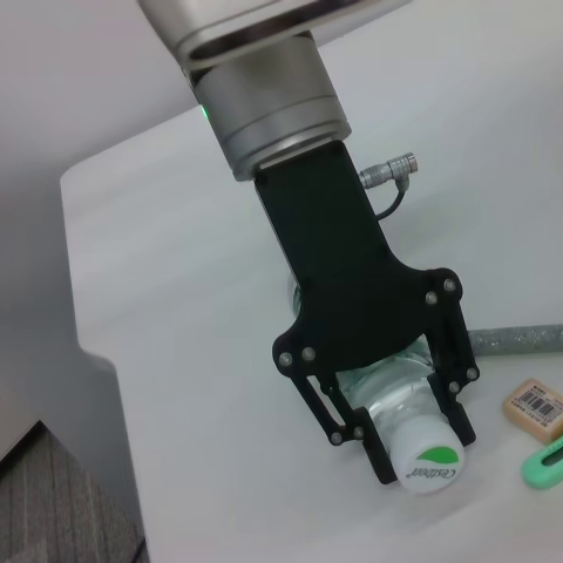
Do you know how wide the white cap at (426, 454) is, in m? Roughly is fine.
Roughly 0.03m.
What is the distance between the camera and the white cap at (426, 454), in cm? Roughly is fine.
Roughly 30cm.
